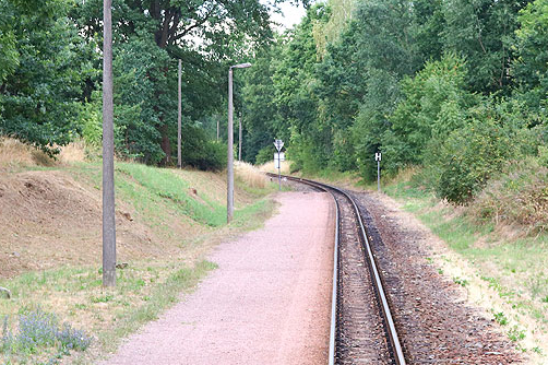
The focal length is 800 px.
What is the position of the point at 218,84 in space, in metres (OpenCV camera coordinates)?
(-3.89, -6.89, 55.77)

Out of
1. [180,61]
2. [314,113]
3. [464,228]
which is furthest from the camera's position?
[314,113]

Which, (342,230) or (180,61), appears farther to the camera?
(180,61)

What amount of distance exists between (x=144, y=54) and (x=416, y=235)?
24.9m

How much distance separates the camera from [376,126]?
2301 inches

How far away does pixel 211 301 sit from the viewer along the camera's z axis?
1572 cm

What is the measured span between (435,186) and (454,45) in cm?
2165

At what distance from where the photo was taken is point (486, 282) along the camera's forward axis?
1727cm

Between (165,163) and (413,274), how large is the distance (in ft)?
113

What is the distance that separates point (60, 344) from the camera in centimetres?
1127

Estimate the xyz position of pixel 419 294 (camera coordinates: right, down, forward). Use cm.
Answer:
(291, 223, 1637)

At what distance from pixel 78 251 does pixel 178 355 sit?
11171 mm

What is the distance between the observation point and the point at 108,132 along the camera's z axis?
53.6ft

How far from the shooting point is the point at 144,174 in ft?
120

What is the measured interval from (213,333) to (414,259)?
1007 centimetres

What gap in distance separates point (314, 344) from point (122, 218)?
16.1 m

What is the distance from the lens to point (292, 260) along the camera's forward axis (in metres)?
21.8

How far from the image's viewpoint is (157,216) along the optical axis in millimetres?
30179

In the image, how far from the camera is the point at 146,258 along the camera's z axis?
22610 mm

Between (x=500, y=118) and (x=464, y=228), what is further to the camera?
(x=500, y=118)

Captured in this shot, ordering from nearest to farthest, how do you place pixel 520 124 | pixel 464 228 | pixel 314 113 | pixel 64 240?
pixel 64 240
pixel 464 228
pixel 520 124
pixel 314 113

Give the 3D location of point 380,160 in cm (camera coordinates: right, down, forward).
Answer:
(770, -166, 5846)

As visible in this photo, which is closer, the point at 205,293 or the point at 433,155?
the point at 205,293
